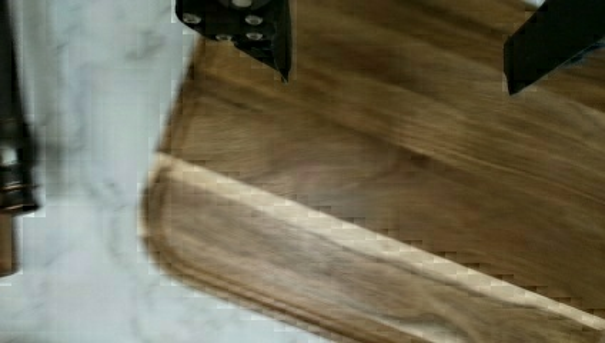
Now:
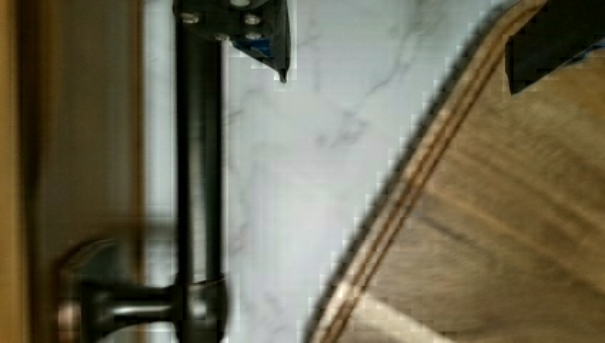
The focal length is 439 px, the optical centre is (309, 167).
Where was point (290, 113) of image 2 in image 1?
[103, 39]
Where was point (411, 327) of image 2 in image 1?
[217, 180]
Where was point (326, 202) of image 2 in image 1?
[141, 101]
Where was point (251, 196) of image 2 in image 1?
[83, 106]
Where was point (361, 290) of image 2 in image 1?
[174, 157]
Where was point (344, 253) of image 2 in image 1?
[162, 137]
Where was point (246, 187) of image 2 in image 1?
[77, 100]
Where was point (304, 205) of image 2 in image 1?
[125, 106]
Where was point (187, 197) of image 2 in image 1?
out of view
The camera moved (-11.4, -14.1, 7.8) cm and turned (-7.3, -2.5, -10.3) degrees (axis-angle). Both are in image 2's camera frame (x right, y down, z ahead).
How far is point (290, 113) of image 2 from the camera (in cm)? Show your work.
Same point in image 1: (103, 39)
Lens distortion: small
Corrected for the turn = (103, 39) rotated by (7.3, 2.5, 10.3) degrees = (148, -56)
Disparity in y = -56 − 113 = -169 px
Pixels from centre = -56 − 167 = -223 px
Depth = (focal length × move down − pixels from centre × move ahead) / disparity = (439 × (-14.1) − (-223) × 7.8) / (-169) = (-6189.9 − (-1739.4)) / (-169) = -4450.5 / (-169) = 26.3 cm
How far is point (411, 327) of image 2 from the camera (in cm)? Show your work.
Same point in image 1: (217, 180)
Lens distortion: small
Corrected for the turn = (217, 180) rotated by (7.3, 2.5, 10.3) degrees = (240, 109)
Disparity in y = 109 − 327 = -218 px
Pixels from centre = 109 − 167 = -58 px
Depth = (focal length × move down − pixels from centre × move ahead) / disparity = (439 × (-14.1) − (-58) × 7.8) / (-218) = (-6189.9 − (-452.4)) / (-218) = -5737.5 / (-218) = 26.3 cm
